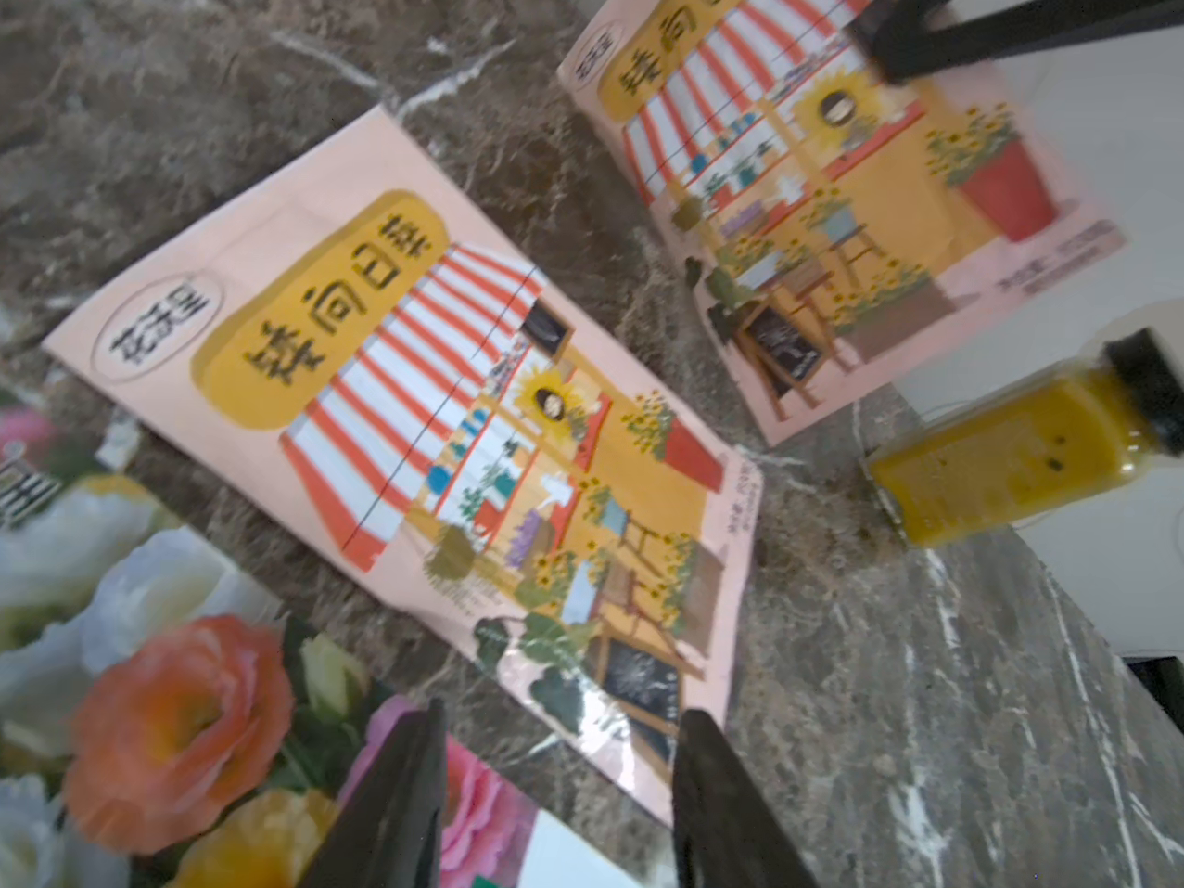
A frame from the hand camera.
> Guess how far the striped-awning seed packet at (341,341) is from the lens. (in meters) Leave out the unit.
0.152
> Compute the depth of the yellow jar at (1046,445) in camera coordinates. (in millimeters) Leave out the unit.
227
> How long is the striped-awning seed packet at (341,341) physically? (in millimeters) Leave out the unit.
174
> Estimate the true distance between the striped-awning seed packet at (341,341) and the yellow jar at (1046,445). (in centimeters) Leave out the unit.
24.6
